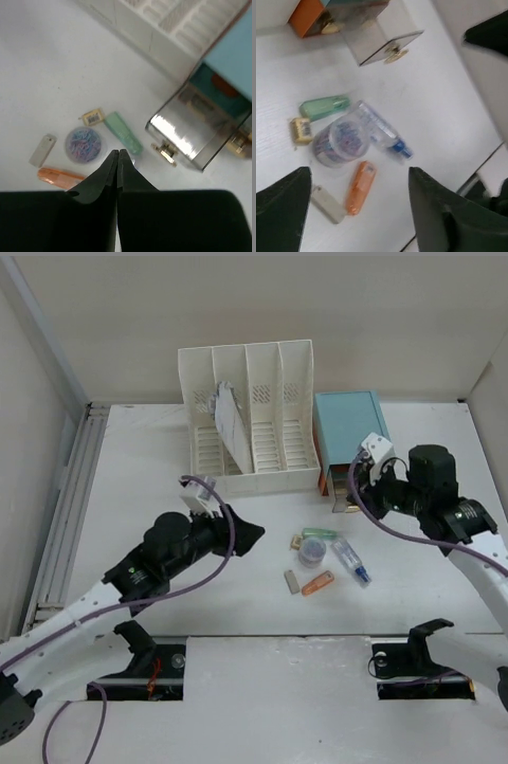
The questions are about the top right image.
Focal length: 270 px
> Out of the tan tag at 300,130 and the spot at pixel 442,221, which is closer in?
I'd say the spot at pixel 442,221.
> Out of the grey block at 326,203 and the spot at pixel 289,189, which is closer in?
I'd say the spot at pixel 289,189.
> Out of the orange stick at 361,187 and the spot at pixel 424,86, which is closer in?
I'd say the orange stick at 361,187.
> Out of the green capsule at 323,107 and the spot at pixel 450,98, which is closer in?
I'd say the green capsule at 323,107.
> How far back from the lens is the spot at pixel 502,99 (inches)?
It's about 29.3 in away.
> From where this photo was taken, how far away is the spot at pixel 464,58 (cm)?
About 77.2 cm from the camera.
